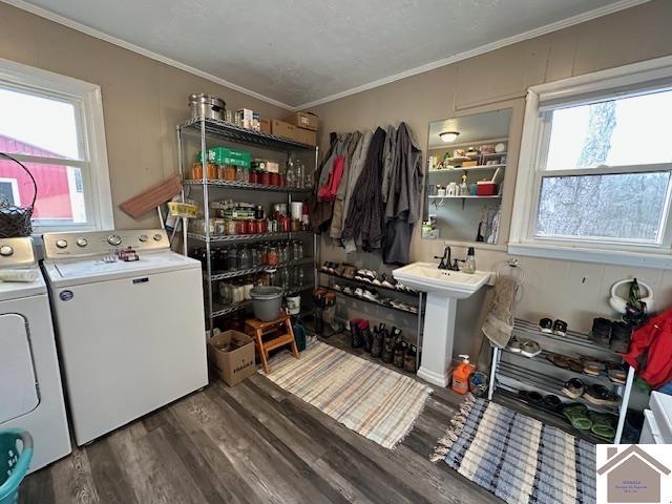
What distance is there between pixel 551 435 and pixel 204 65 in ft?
11.9

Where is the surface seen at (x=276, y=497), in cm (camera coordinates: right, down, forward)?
(-28, 114, 128)

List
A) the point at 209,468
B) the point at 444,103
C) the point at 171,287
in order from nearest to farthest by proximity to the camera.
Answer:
the point at 209,468, the point at 171,287, the point at 444,103

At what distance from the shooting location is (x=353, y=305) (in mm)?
3012

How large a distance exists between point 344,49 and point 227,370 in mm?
2526

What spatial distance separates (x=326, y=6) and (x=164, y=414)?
2674 mm

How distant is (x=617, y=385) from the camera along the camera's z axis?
1.64m

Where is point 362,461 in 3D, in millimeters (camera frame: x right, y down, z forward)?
(144, 1126, 1474)

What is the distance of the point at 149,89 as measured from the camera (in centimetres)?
213

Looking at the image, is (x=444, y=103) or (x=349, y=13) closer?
(x=349, y=13)

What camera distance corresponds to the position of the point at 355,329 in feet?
8.70

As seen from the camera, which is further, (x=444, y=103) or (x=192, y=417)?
(x=444, y=103)

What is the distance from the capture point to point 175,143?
2.32 m

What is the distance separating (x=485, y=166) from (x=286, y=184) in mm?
1832

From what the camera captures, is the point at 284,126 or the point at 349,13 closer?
the point at 349,13

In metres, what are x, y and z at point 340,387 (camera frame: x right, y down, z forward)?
(0.04, 1.03, 2.07)

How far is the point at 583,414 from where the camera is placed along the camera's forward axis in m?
1.74

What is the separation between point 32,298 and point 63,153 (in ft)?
3.86

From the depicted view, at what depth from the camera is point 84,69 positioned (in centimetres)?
184

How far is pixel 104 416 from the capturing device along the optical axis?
155cm

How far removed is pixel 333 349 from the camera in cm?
264

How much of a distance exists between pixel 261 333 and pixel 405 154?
1933 mm

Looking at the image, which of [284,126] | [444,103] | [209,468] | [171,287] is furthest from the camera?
[284,126]
